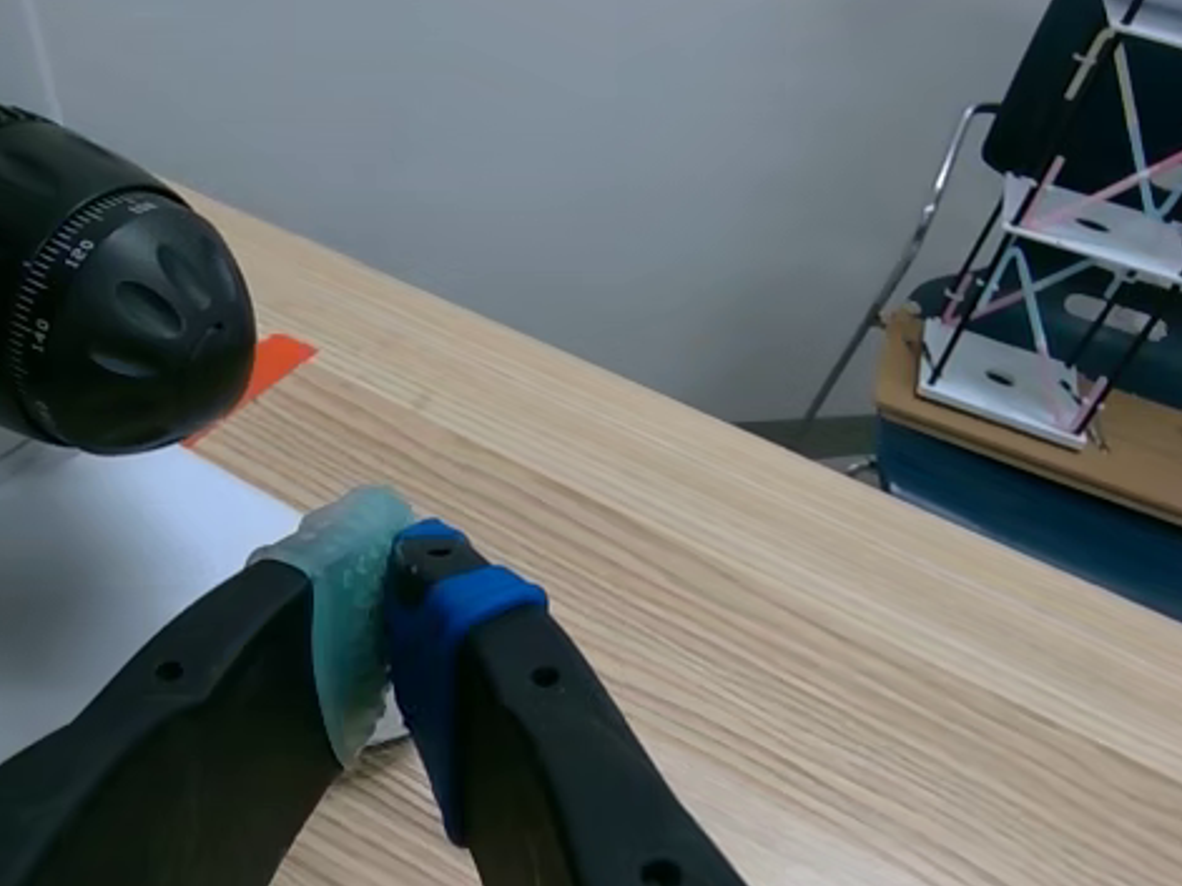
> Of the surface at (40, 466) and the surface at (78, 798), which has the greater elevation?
the surface at (78, 798)
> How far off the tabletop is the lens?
22.9 cm
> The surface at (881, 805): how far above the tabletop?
0.0 cm
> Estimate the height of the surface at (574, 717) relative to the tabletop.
16.1 cm
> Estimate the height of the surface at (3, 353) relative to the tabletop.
12.8 cm
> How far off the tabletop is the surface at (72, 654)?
5.5 cm
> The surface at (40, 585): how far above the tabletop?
6.0 cm
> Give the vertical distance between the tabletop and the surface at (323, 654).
14.2 cm
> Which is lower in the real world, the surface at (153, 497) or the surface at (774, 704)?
the surface at (774, 704)
